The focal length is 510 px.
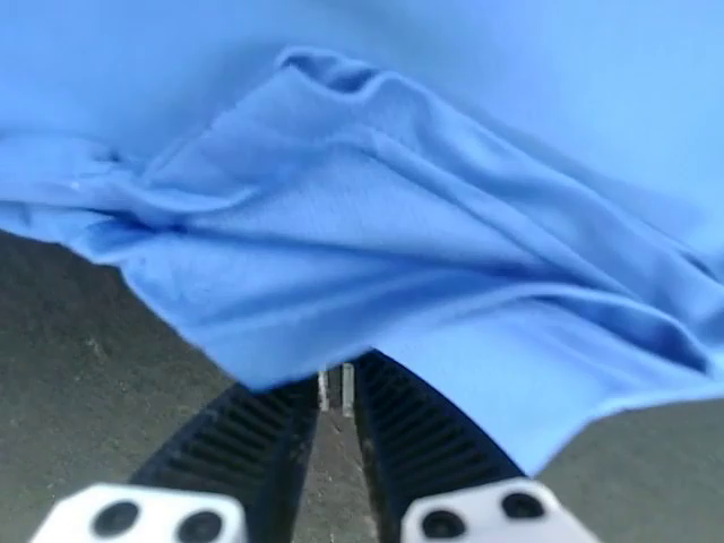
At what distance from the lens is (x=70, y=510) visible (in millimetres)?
73

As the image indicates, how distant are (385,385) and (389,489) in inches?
1.14

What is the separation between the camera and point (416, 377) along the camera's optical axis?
0.362 ft

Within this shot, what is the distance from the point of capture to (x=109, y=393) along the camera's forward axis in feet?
0.573

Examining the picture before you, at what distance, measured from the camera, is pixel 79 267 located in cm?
14.5

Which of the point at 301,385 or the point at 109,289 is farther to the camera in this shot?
the point at 109,289

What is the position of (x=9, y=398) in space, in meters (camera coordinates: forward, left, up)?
(0.183, 0.131, -0.046)

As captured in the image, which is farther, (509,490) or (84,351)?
(84,351)

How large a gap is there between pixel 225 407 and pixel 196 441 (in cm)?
1.0

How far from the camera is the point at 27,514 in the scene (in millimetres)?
230

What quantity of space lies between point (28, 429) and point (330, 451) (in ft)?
0.378

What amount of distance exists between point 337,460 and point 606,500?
0.096 m

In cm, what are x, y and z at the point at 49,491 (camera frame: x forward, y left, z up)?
(21.6, 13.8, -9.3)

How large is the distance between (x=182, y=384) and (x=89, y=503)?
0.317 ft

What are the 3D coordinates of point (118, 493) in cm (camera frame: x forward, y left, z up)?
(7.6, 3.8, -3.3)

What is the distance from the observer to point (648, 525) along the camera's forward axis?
0.187 m

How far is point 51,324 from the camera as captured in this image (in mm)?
158

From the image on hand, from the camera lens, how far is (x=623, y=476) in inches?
6.83

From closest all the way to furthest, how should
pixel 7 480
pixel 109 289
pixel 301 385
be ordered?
pixel 301 385 → pixel 109 289 → pixel 7 480

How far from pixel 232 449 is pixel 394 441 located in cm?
2.9

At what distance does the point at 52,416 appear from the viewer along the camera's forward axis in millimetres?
186

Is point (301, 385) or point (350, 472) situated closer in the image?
point (301, 385)

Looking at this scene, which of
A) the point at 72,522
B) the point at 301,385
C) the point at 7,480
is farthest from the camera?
the point at 7,480
